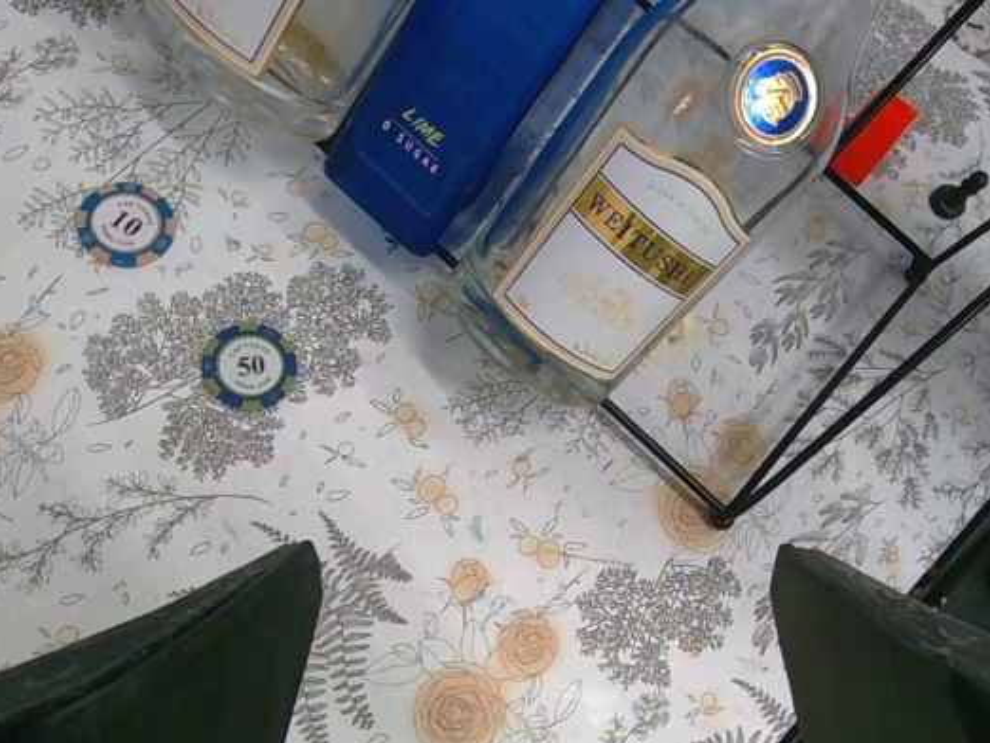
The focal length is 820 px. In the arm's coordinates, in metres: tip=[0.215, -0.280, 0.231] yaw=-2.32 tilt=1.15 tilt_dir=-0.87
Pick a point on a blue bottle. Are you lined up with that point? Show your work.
Blue bottle: at (476, 55)
Going straight down, the gripper lands at: (416, 630)
Error right in the picture ≈ 0.000 m
Error up in the picture ≈ 0.208 m
Picture right, in the arm's axes = (cos(yaw), sin(yaw)) = (cos(-2.32), sin(-2.32)) = (-0.681, -0.732)
Picture up, in the arm's axes = (-sin(yaw), cos(yaw)) = (0.732, -0.681)
Move = error right · picture right + error up · picture up = 0.000 · (-0.681, -0.732) + 0.208 · (0.732, -0.681) = (0.152, -0.142) m
Goal = tip + move = (0.215, -0.280) + (0.152, -0.142) = (0.367, -0.422) m
Length of the move = √(0.152² + (-0.142)²) = 0.208 m
Lined up (within 0.02 m)? 0.208 ≥ 0.02, so no
